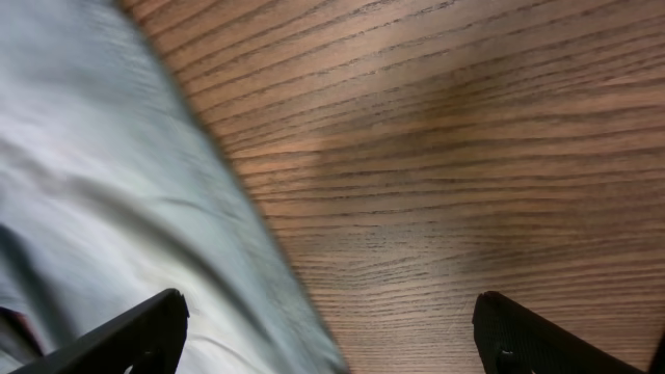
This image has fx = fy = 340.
distance from camera to the spot at pixel (550, 259) (inches): 6.5
the spot at pixel (253, 331) depth estimate (inches): 9.0
camera distance the spot at pixel (368, 290) minus the spot at pixel (353, 123) (inches): 1.2
the spot at pixel (217, 284) depth value (inches): 8.7
the spot at pixel (303, 132) depth (inches): 6.8
d(the spot at pixel (550, 259), the spot at pixel (217, 284)) (inches): 7.6
